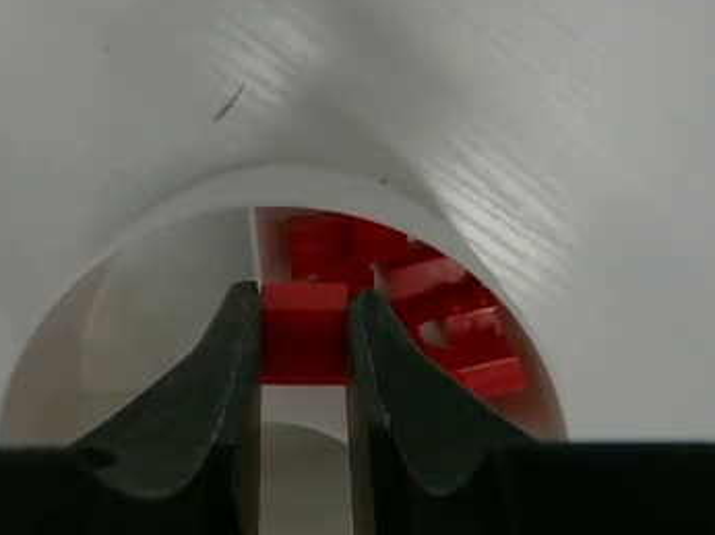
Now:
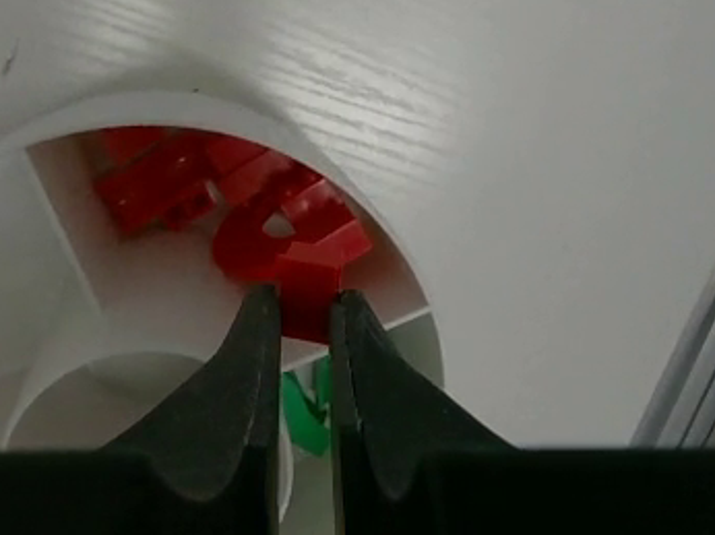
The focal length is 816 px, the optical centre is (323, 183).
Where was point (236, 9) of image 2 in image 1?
[442, 118]
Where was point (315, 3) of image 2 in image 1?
[517, 133]
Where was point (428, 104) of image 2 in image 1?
[595, 256]
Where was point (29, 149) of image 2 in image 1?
[253, 212]
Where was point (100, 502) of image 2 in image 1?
on the gripper
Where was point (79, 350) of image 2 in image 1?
hidden
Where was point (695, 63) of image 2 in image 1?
out of view
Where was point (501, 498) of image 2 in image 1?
on the gripper
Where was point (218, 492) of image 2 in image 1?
on the gripper
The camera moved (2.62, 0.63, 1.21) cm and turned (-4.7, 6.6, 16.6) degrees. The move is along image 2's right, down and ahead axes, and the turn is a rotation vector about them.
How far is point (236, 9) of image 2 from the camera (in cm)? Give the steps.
Match in image 1: (442, 118)
Lens distortion: small
Without the rotation = (442, 118) rotated by (4.7, -6.6, -16.6) degrees = (316, 34)
Disparity in x = 316 - 236 = 80 px
Pixels from centre = 316 - 323 = -7 px
Depth = (focal length * move right - pixels from centre * move ahead) / disparity = (816 * 2.62 - (-7) * 1.21) / 80 = (2137.92 - (-8.47)) / 80 = 2146.39 / 80 = 26.8 cm
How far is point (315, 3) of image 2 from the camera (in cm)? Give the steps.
Match in image 1: (517, 133)
Lens distortion: small
Without the rotation = (517, 133) rotated by (4.7, -6.6, -16.6) degrees = (391, 28)
Disparity in x = 391 - 315 = 76 px
Pixels from centre = 391 - 323 = 68 px
Depth = (focal length * move right - pixels from centre * move ahead) / disparity = (816 * 2.62 - 68 * 1.21) / 76 = (2137.92 - 82.28) / 76 = 2055.64 / 76 = 27.0 cm
